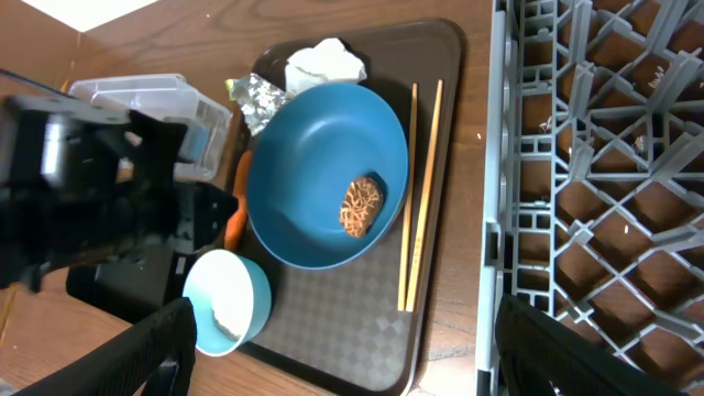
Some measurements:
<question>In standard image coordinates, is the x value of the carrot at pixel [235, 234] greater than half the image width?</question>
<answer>no</answer>
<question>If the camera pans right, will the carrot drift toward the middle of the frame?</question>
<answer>no</answer>
